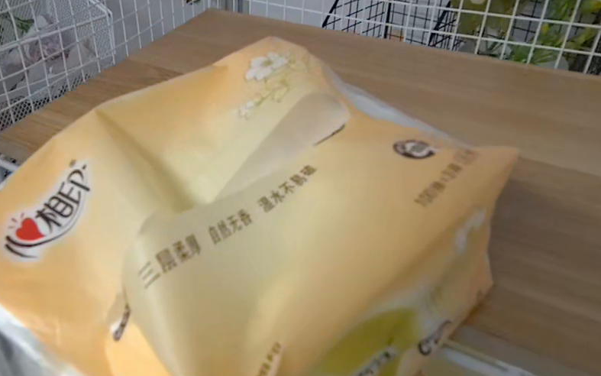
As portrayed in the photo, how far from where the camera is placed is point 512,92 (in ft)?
0.91

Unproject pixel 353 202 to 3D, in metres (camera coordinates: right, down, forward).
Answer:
(0.011, 0.003, 0.120)

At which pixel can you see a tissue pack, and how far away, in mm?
(299, 276), 100 mm

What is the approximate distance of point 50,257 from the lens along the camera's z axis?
0.11 metres

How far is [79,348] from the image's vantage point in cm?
9.3

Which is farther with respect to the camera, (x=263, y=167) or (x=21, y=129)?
(x=21, y=129)

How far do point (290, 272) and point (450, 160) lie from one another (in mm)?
59

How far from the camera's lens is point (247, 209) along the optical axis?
11.1 centimetres

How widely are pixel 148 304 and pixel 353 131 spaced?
0.250 ft

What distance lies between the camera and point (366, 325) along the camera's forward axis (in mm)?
102

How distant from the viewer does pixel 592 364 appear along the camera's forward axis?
15.1cm

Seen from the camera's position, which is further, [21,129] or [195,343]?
[21,129]

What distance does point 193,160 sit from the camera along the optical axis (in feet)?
0.46

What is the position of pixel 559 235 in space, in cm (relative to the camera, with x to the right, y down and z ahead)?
(8.4, 1.5, 19.2)

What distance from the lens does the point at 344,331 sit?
0.10 meters

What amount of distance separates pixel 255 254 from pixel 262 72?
84 mm

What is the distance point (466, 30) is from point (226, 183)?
1.342 feet

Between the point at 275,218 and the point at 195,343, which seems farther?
the point at 275,218
